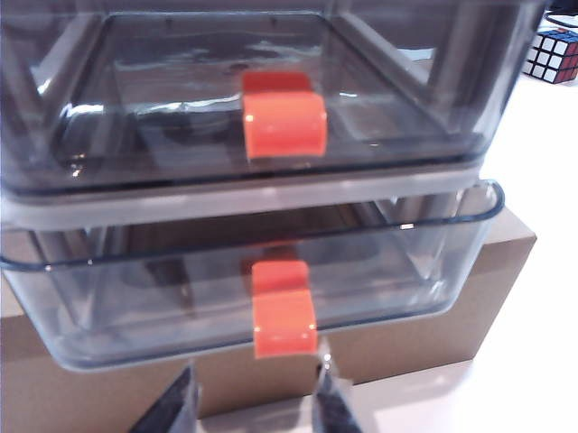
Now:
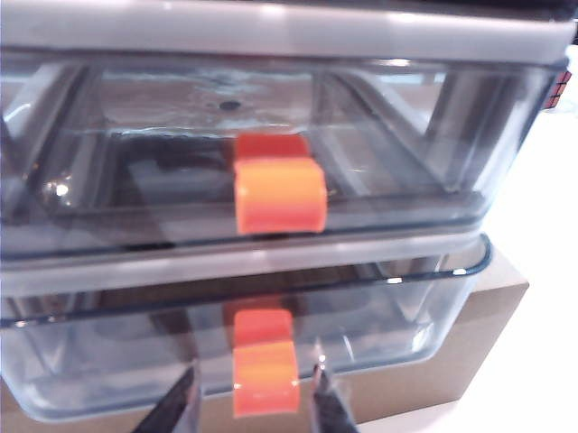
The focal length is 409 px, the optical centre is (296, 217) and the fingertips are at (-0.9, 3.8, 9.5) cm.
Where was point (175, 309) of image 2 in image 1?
[196, 255]
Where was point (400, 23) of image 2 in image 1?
out of view
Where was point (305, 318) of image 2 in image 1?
[319, 267]
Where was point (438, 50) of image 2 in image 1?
out of view
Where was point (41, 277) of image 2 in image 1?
[66, 211]
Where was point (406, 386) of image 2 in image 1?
[421, 342]
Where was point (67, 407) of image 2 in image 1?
[95, 356]
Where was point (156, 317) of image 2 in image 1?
[180, 263]
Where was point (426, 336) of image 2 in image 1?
[441, 288]
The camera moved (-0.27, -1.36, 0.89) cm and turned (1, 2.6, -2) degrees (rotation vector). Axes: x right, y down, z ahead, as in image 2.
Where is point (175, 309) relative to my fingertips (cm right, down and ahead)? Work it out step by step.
In image 1: (196, 255)
Lens distortion: small
Corrected for the turn = (196, 255) rotated by (-1, -2.6, 2) degrees = (174, 259)
Shift in y = 259 - 309 = -50 px
Pixels from centre = 259 - 217 = 42 px
Depth = (focal length × move down - pixels from centre × move ahead) / shift = (409 × (-1.36) - 42 × 0.89) / (-50) = (-556.24 - 37.38) / (-50) = -593.62 / (-50) = 11.9 cm
Right of the camera = (x - centre x) × depth / focal length = (175 - 296) × 11.9 / 409 = -3.5 cm
Down from the camera = (y - centre y) × depth / focal length = (309 - 217) × 11.9 / 409 = 2.7 cm
From the fingertips = (right, down, depth) - fingertips = (-3.5, 2.7, 11.9) - (-0.9, 3.8, 9.5) = (-2.6, -1.1, 2.4) cm
Between the fingers? no
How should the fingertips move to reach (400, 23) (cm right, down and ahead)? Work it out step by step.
In image 1: out of view, so can't triangulate
Estimated depth ≈ 7.7 cm
Right of the camera = (x - centre x) × depth / focal length = (400 - 296) × 7.7 / 409 = 2.0 cm
Down from the camera = (y - centre y) × depth / focal length = (23 - 217) × 7.7 / 409 = -3.7 cm
From the fingertips = (right, down, depth) - fingertips = (2.0, -3.7, 7.7) - (-0.9, 3.8, 9.5) = (2.9, -7.5, -1.8) cm
Between the fingers? no
